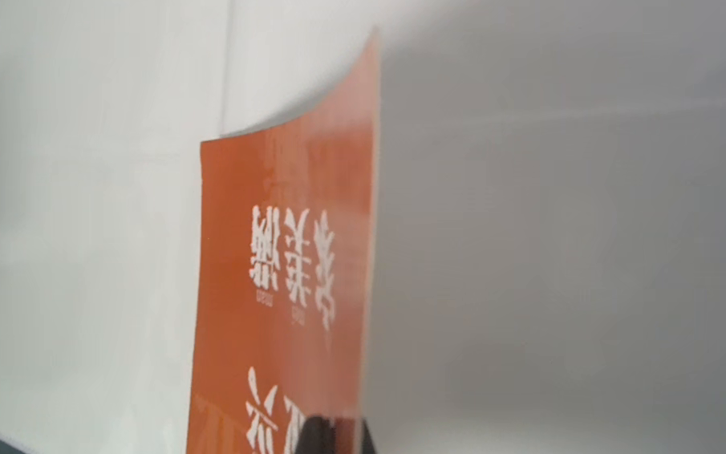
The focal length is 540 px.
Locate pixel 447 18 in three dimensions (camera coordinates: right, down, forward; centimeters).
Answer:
(2.3, -5.5, 14.8)

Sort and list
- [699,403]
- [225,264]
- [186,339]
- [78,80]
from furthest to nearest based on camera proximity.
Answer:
1. [78,80]
2. [186,339]
3. [225,264]
4. [699,403]

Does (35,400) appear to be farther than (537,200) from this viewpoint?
Yes

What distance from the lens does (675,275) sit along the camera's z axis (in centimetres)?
12.8

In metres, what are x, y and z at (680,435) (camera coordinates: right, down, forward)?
(0.067, 0.040, 0.129)

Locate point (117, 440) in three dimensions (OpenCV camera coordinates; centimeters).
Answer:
(-9.3, 7.4, 20.9)

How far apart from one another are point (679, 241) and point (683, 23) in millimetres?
47

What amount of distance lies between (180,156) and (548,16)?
0.438 ft

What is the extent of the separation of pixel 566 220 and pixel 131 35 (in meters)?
0.186

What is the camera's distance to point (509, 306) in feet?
0.471

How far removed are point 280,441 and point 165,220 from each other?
9.9cm

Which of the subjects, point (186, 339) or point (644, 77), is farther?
point (186, 339)

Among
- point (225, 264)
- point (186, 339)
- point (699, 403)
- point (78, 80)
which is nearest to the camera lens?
point (699, 403)

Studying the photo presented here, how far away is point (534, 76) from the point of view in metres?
0.139

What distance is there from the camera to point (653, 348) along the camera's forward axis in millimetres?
131

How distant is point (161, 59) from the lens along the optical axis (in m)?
0.207

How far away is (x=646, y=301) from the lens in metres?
0.131

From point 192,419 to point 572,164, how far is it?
140 mm

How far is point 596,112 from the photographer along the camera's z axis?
0.134 m

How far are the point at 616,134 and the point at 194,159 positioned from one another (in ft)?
0.449

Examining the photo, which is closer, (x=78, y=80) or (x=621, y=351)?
(x=621, y=351)

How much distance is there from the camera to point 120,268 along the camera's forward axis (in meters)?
0.210

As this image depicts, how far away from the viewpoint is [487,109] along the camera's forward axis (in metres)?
0.144
